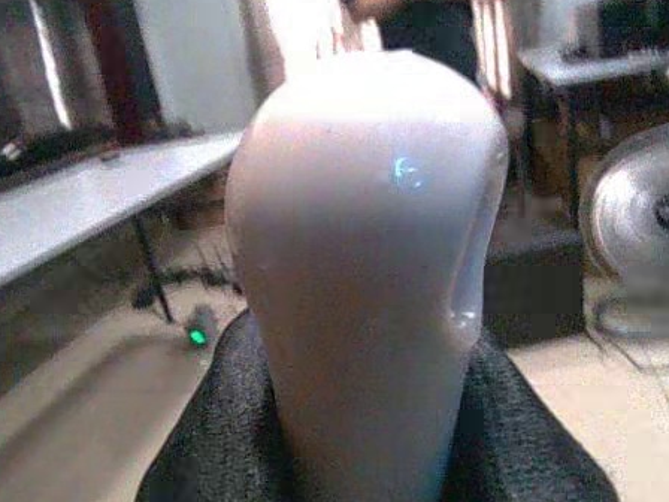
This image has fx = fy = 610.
Would pixel [226, 357] be more than 30 millimeters from the camera in this shot? Return a boolean.

True

Would pixel [472, 280] be more than 100 millimeters from the camera in this shot? Return a boolean.

False

Would pixel [341, 132] be more than 37 millimeters from the camera in this shot? Return a boolean.

True

Would pixel [462, 88] be more than 30 millimeters from the camera in this shot? Return a boolean.

True

Would pixel [472, 188] be more than 100 millimeters from the camera in this shot? Return a boolean.

False

Would pixel [453, 414] be more than 90 millimeters from the camera in this shot? Return a boolean.

False

Can you estimate how far pixel [523, 462] is from pixel [226, 357]?

35 millimeters

From the camera, how far is pixel [523, 462]?

64 millimeters

